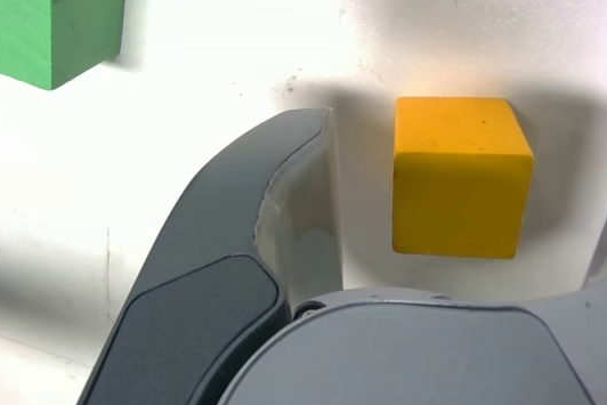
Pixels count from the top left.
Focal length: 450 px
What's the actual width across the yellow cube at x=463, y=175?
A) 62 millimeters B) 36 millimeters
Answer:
B)
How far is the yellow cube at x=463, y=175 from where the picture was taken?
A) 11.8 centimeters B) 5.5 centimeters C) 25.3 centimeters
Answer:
A)
